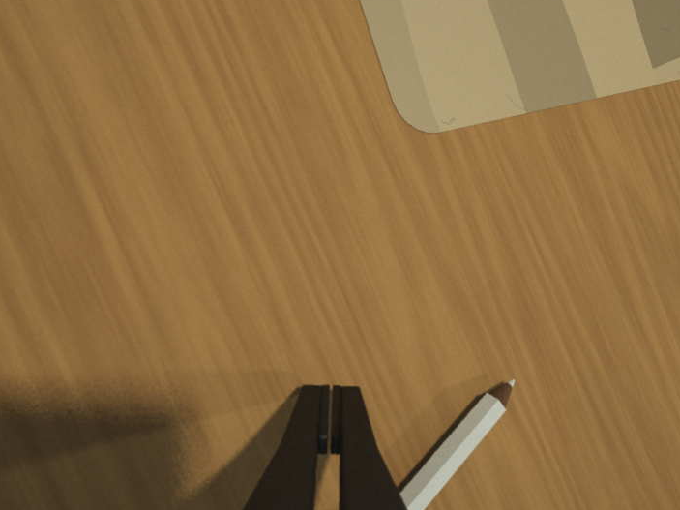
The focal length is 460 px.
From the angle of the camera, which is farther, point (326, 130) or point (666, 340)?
point (666, 340)

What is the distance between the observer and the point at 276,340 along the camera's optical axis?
0.409ft

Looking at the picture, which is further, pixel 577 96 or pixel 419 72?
pixel 577 96

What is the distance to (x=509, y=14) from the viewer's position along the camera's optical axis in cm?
17.1

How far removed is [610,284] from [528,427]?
6.4 centimetres

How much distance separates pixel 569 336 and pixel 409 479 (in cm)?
7.6

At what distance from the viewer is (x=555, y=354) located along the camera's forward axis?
0.158 m

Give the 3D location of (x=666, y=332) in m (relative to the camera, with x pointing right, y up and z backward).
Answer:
(0.127, -0.030, -0.179)

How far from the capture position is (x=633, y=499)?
0.532 feet

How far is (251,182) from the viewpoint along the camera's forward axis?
0.128 m

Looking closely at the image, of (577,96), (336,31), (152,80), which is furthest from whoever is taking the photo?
(577,96)

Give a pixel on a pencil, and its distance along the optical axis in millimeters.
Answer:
[455, 449], 131 millimeters

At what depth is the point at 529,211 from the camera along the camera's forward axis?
0.533ft

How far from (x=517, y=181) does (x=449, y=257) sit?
4.1 cm

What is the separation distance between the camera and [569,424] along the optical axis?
15.6 centimetres

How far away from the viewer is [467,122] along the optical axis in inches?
6.19

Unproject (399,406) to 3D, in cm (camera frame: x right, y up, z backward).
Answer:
(1.7, -4.4, -13.5)

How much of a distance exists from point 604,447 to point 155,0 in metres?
0.200
